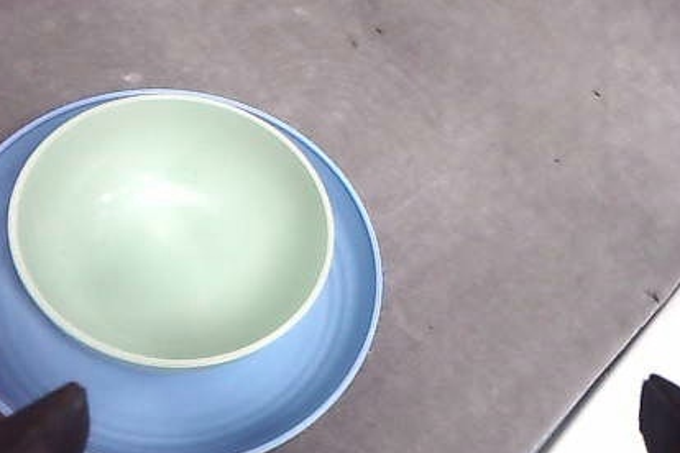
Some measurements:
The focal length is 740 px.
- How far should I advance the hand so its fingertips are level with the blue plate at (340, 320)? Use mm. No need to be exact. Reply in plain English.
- Looks like 228 mm.
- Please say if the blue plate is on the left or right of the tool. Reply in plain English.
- That's left.
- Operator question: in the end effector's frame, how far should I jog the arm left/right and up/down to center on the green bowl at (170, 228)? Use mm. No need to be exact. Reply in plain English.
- Move 102 mm left and 66 mm down.
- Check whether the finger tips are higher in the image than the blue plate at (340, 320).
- No.
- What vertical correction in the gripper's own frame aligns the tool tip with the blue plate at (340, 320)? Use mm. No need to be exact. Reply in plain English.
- Shift 107 mm down.
